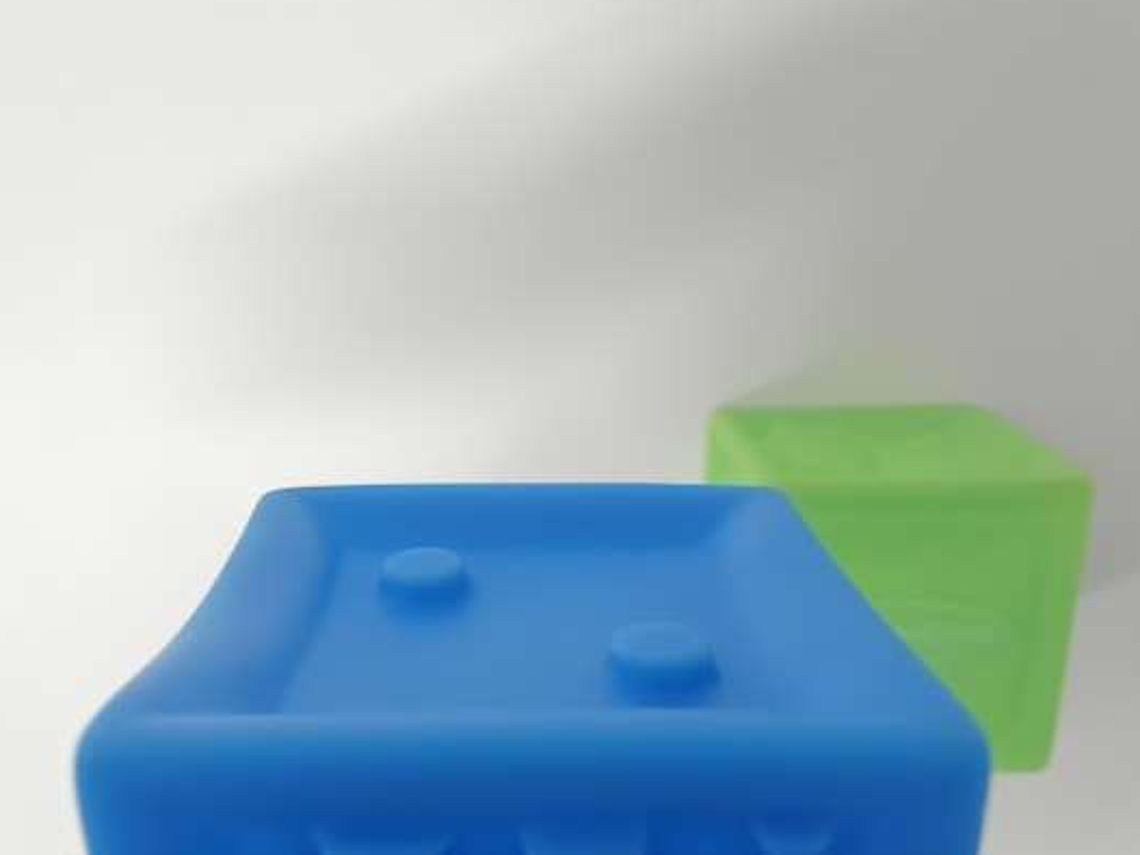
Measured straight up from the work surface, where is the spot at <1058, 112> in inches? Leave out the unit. 0.0
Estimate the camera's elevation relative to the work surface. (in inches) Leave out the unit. 8.6
